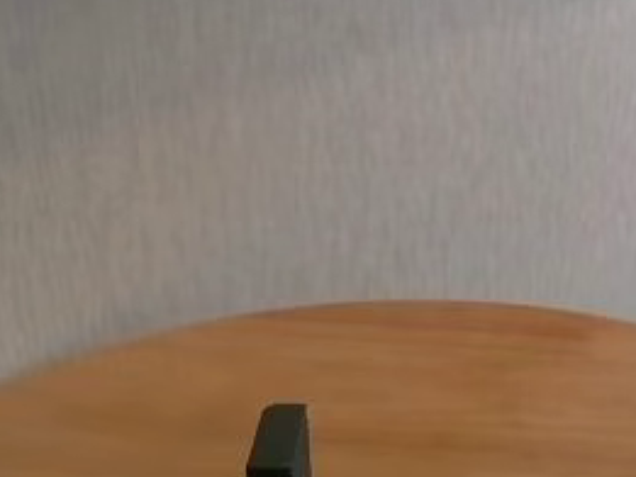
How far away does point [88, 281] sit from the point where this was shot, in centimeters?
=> 55.7 cm
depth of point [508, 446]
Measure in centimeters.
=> 44.4 cm
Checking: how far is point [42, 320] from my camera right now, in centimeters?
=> 54.3 cm
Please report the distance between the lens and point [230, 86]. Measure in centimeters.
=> 59.2 cm
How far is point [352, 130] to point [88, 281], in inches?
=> 8.7 in
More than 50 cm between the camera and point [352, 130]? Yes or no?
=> yes
